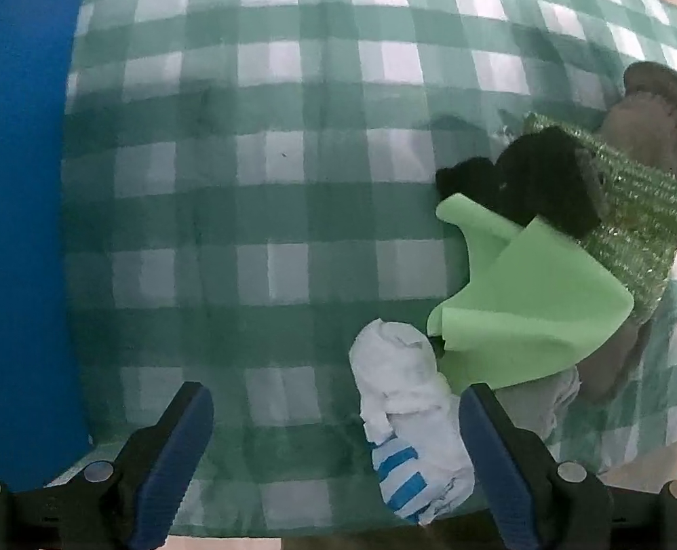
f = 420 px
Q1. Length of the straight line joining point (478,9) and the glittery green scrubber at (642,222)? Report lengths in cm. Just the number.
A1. 17.3

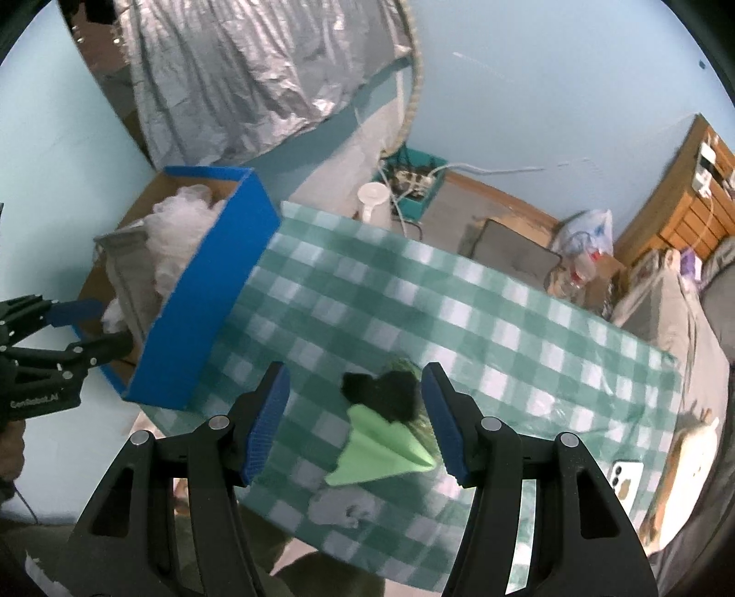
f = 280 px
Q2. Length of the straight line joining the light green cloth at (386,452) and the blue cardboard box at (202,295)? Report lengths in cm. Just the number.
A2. 25.5

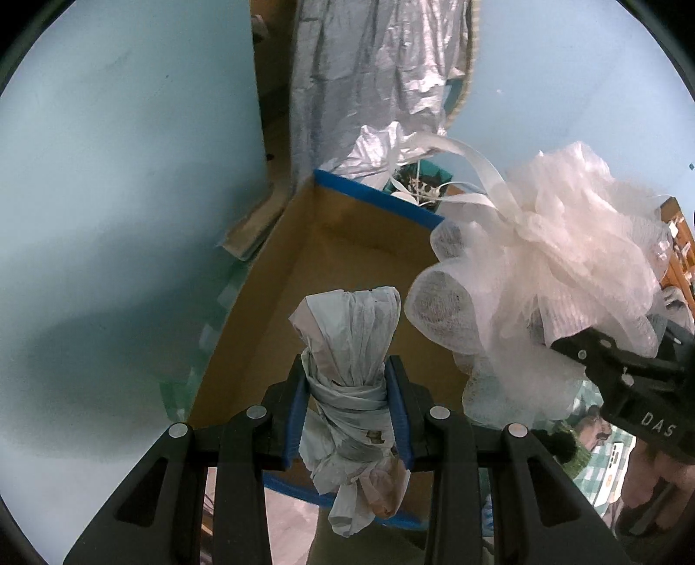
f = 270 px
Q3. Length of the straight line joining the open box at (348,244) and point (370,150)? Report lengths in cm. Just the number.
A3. 20.3

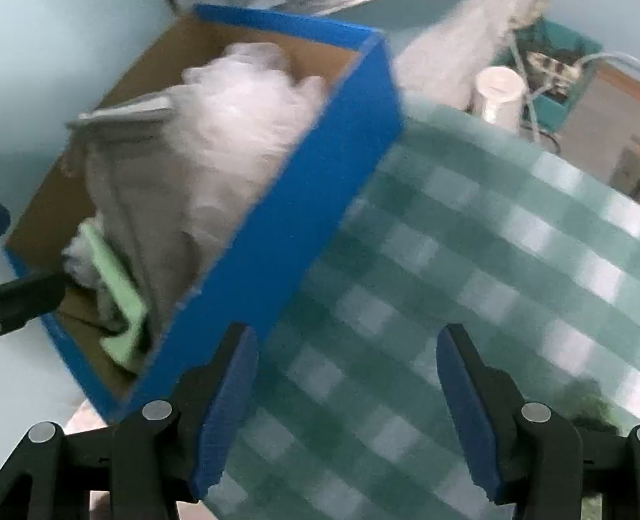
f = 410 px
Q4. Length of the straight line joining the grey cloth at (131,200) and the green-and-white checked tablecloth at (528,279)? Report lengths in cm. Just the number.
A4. 26.9

